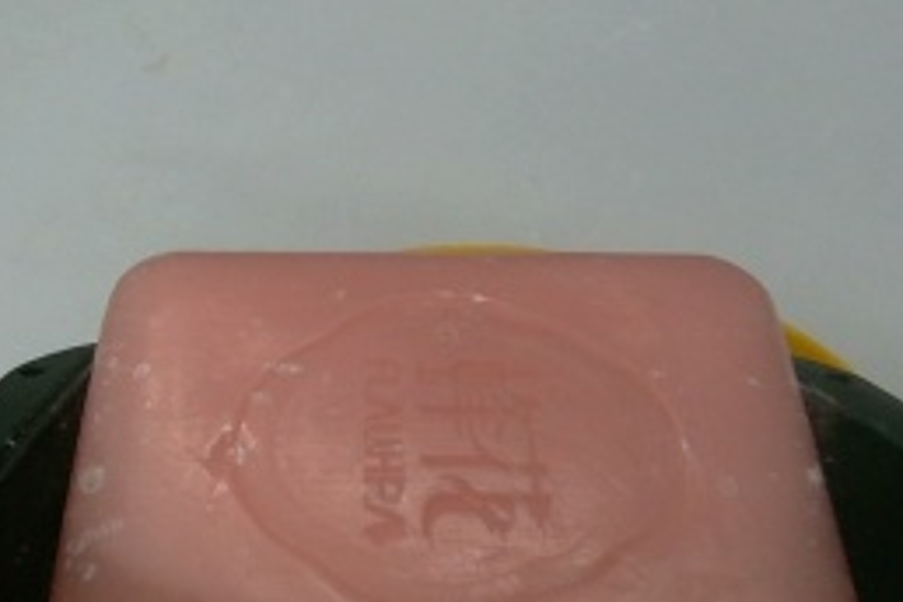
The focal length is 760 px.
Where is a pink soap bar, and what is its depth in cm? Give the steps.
Position in the image: (449, 526)
Edge pixels: (71, 502), (827, 502)
Apparent span = 827 − 71 = 756 px
Actual span ≈ 7.2 cm
Depth = focal length × actual span ÷ apparent span = 760 × 7.2 ÷ 756 = 7.2 cm
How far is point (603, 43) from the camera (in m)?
0.24
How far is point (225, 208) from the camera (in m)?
0.24
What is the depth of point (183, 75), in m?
0.26
